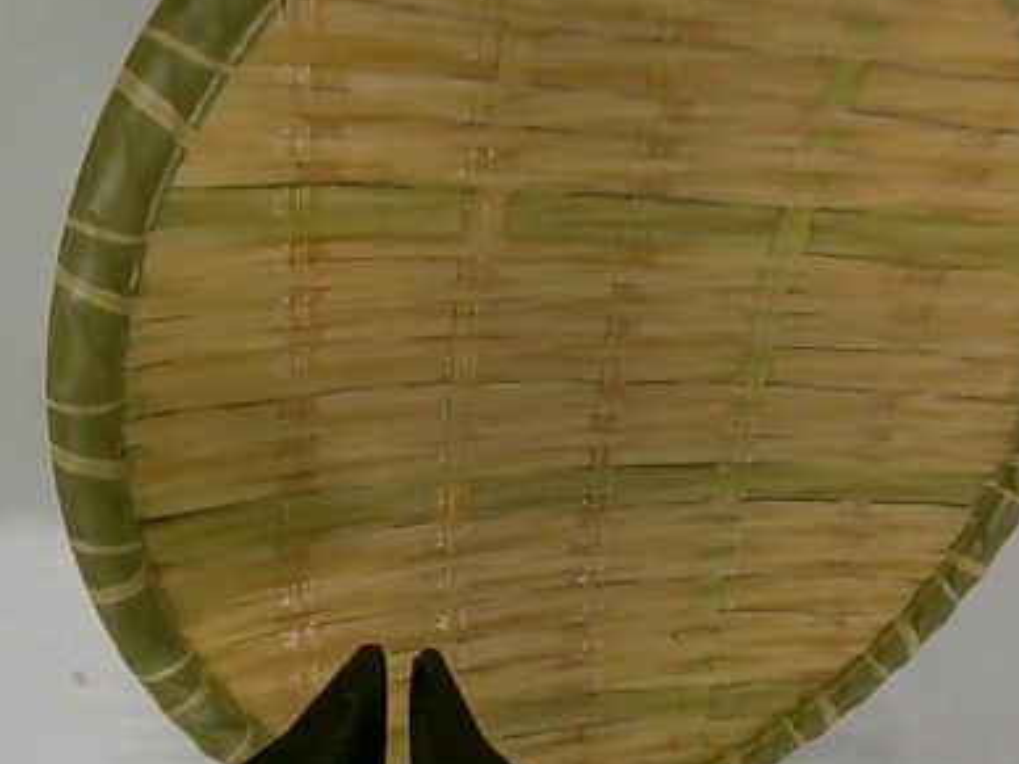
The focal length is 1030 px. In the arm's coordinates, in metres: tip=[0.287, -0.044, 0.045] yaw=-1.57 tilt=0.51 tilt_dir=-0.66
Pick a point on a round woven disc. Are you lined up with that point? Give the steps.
Round woven disc: at (586, 308)
Spot straight below the gripper: (361, 602)
Error right in the picture: about 0.039 m
Error up in the picture: about 0.044 m
Picture right, in the arm's axes = (cos(yaw), sin(yaw)) = (cos(-1.57), sin(-1.57)) = (0.001, -1.000)
Picture up, in the arm's axes = (-sin(yaw), cos(yaw)) = (1.000, 0.001)
Move = error right * picture right + error up * picture up = 0.039 * (0.001, -1.000) + 0.044 * (1.000, 0.001) = (0.044, -0.039) m
Target = tip + move = (0.287, -0.044) + (0.044, -0.039) = (0.331, -0.083) m
Length of the move = sqrt(0.044^2 + (-0.039)^2) = 0.059 m
Lined up (within 0.02 m)? 0.059 >= 0.02, so no
